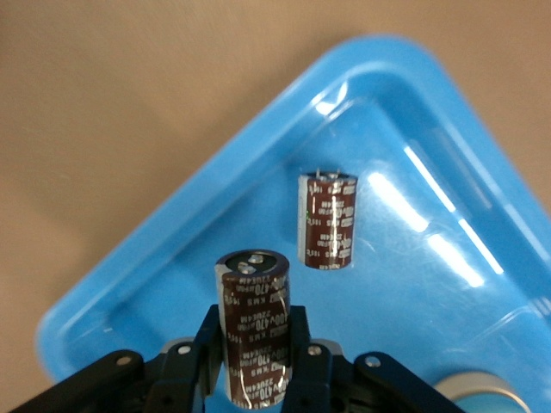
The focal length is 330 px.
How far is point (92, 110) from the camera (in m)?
0.18
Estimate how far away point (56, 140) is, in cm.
18.5
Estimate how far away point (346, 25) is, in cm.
16.5
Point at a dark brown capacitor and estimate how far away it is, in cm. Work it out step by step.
Location: (325, 193)
Opposite edges: (299, 219), (353, 221)
Size in pixels = √((353 - 299)² + (221 - 219)²) = 54 px
Actual size ≈ 2.7 cm
Distance = focal length · actual size / size in pixels = 330 · 2.7 / 54 = 16.5 cm
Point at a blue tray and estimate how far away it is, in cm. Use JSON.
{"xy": [444, 290], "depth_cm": 19.9}
